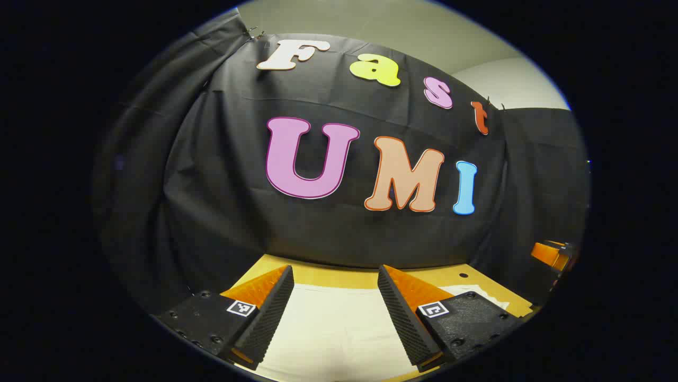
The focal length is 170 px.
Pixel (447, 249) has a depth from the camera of 565 mm.
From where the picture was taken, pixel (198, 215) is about 483 mm away.
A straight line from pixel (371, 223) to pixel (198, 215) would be 654 mm long.
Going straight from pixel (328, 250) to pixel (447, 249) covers 492 mm.
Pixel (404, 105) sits 510 mm from the camera.
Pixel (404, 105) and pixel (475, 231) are 664 mm apart.
